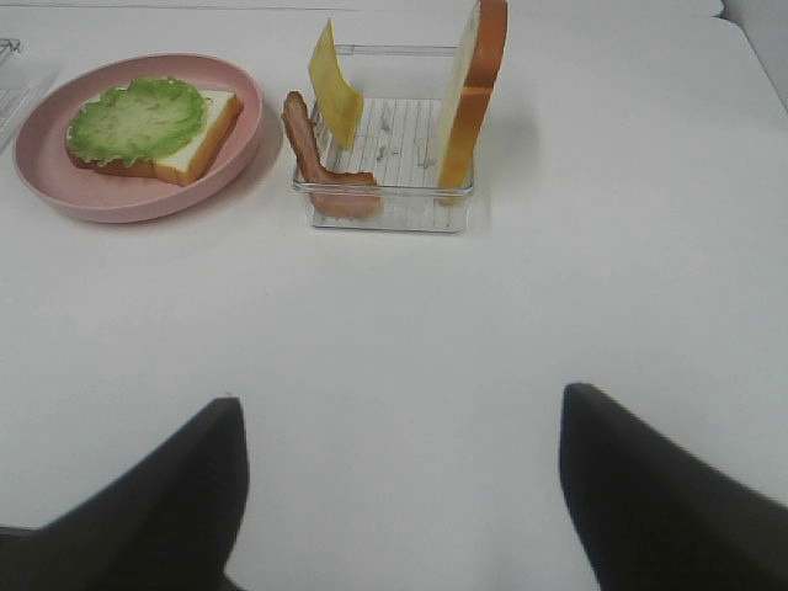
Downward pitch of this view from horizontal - 53 degrees
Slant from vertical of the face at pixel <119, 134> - 87 degrees
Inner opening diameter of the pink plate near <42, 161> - 197 mm
